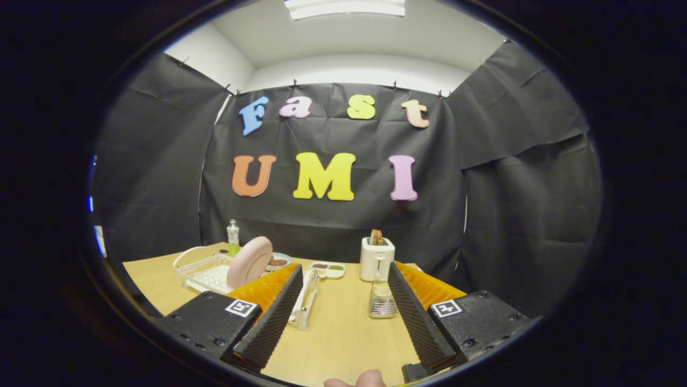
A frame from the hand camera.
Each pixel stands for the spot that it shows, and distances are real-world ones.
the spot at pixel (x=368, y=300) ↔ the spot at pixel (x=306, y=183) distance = 30.0 inches.
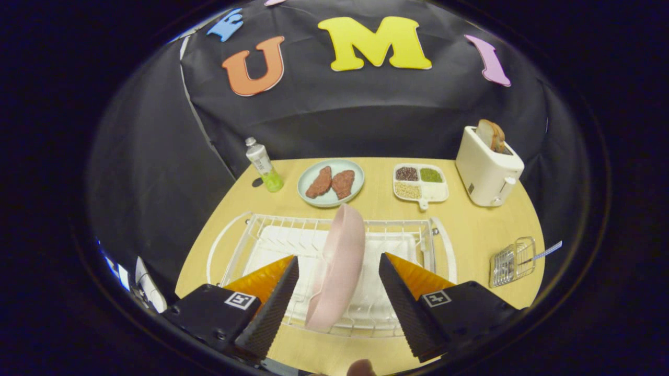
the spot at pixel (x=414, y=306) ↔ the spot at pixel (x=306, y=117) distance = 26.8 inches.
